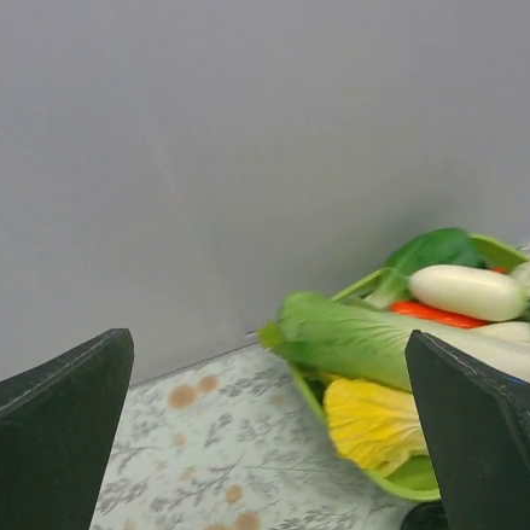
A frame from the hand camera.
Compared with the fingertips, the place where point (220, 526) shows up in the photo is lower.
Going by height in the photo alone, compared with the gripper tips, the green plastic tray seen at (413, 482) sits lower.
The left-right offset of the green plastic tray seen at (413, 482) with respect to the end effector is 14.8cm to the right.
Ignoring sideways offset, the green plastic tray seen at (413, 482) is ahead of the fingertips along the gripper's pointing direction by 7.6cm.
